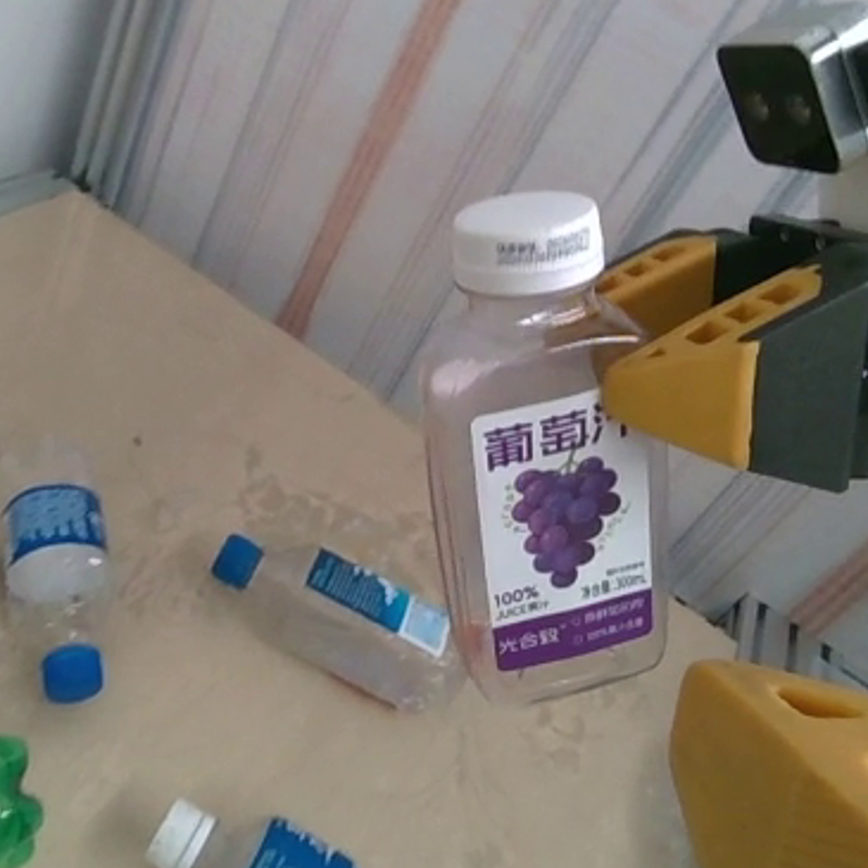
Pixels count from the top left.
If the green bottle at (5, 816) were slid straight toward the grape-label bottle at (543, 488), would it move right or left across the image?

right

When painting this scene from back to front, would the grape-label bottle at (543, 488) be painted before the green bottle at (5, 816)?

no

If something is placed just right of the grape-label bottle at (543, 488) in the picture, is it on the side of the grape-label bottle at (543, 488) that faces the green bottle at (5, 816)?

no

